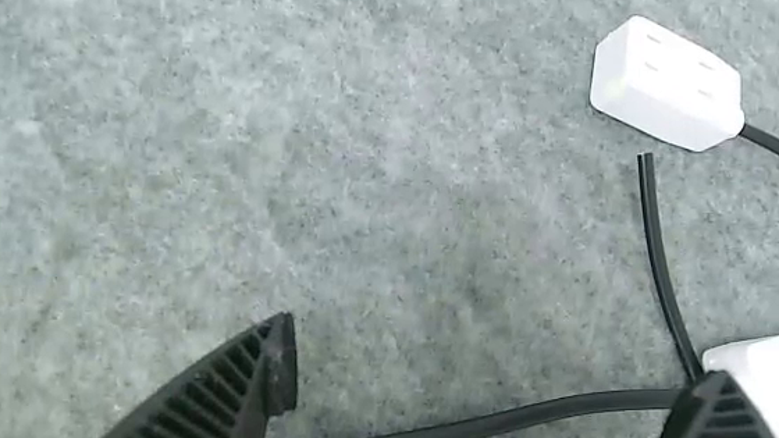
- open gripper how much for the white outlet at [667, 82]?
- About 3 centimeters.
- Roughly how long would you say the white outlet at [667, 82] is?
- It's 5 centimeters long.
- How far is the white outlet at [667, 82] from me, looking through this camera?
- The camera is 21 centimeters from the white outlet at [667, 82].
